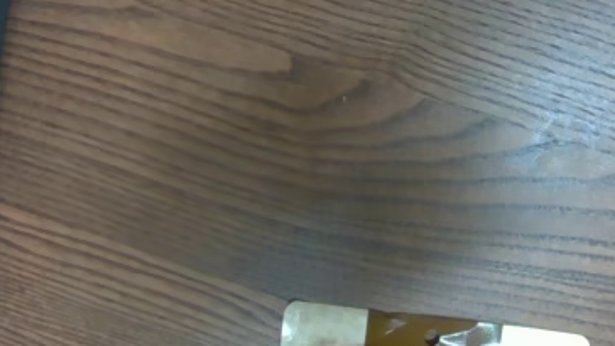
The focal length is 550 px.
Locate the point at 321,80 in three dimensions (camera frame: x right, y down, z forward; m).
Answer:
(0.008, -0.045, 0.272)

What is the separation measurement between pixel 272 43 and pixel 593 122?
15.9 centimetres

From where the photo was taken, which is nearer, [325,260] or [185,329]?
[325,260]

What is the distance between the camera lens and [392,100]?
0.27 meters

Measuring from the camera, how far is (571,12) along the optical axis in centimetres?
24.3

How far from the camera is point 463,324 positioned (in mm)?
270

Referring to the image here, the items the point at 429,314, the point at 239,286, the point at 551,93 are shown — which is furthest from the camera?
the point at 239,286

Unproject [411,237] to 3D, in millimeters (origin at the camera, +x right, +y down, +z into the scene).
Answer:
(53, 32, 272)

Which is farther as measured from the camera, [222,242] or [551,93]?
[222,242]

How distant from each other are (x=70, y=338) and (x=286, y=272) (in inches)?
5.29

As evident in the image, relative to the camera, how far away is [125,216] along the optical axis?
1.000 ft

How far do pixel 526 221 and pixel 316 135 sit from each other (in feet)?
0.37

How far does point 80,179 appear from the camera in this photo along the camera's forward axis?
308 mm

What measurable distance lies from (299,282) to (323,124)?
84 mm

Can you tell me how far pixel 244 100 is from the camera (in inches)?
11.09

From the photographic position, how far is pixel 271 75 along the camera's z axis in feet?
0.91

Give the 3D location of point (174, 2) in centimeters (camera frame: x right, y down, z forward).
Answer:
(-6.4, -8.3, 28.3)

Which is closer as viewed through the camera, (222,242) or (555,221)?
(555,221)

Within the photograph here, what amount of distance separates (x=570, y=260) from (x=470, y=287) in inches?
2.01

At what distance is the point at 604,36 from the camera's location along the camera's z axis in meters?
0.24

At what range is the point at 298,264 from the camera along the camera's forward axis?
287 mm

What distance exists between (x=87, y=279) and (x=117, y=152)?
74 mm

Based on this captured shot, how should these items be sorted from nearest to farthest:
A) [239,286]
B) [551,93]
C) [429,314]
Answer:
1. [551,93]
2. [429,314]
3. [239,286]
